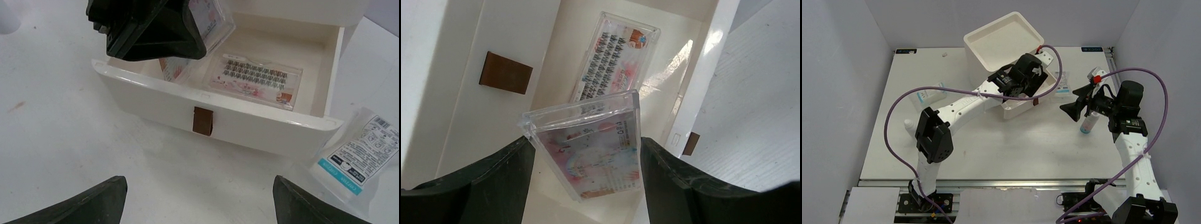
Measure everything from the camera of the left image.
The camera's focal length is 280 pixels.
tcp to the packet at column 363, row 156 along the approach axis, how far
13.4 centimetres or so.
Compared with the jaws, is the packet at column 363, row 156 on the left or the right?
That's right.
